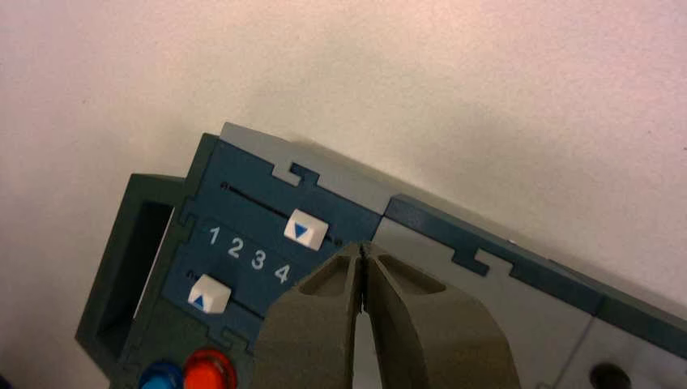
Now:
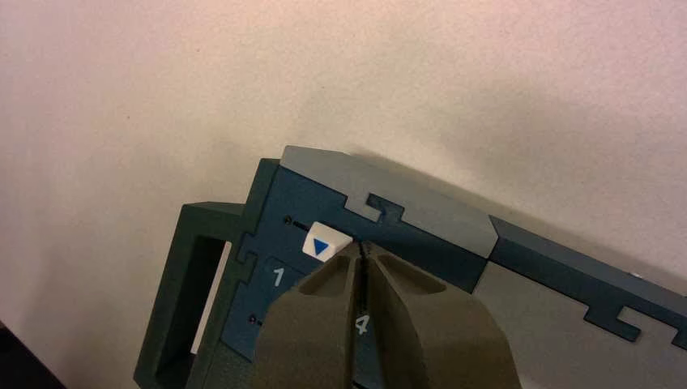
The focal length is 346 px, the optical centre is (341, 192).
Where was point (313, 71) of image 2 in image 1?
[260, 67]
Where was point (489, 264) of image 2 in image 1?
[383, 219]
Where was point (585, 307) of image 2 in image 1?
[452, 251]
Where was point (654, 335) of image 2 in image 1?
[498, 270]
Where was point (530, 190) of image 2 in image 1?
[439, 175]
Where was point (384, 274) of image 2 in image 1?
on the gripper
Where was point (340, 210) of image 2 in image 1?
[268, 176]
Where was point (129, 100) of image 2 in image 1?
[85, 86]
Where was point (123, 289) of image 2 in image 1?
[69, 270]
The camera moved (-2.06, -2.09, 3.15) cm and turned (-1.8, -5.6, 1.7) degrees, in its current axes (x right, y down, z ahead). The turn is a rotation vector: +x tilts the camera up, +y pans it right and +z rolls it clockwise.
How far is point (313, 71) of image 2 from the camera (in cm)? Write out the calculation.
Same point in image 1: (260, 67)
Lens distortion: small
With the camera's turn undone = (260, 67) rotated by (1.8, 5.6, -1.7) degrees = (290, 59)
Shift in x = 290 − 313 = -23 px
Pixels from centre = 290 − 341 = -51 px
Depth = (focal length × move right − pixels from centre × move ahead) ÷ shift = (346 × (-2.06) − (-51) × 3.15) ÷ (-23) = (-712.76 − (-160.65)) ÷ (-23) = -552.11 ÷ (-23) = 24.0 cm
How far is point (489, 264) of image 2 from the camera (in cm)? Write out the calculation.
Same point in image 1: (383, 219)
Lens distortion: small
With the camera's turn undone = (383, 219) rotated by (1.8, 5.6, -1.7) degrees = (418, 207)
Shift in x = 418 − 489 = -71 px
Pixels from centre = 418 − 341 = 77 px
Depth = (focal length × move right − pixels from centre × move ahead) ÷ shift = (346 × (-2.06) − 77 × 3.15) ÷ (-71) = (-712.76 − 242.55) ÷ (-71) = -955.31 ÷ (-71) = 13.5 cm
